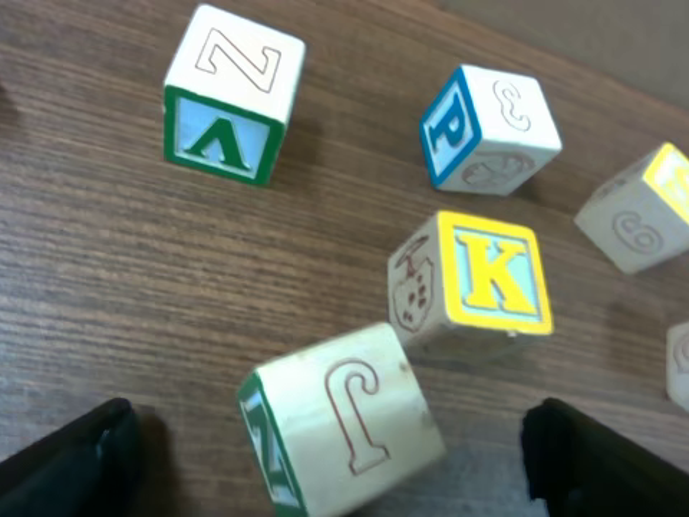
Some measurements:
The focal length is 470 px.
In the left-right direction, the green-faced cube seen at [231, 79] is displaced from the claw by 1.0 in to the left.
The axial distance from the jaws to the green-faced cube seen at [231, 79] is 2.0 in.
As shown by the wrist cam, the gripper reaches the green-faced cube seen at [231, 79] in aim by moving up.
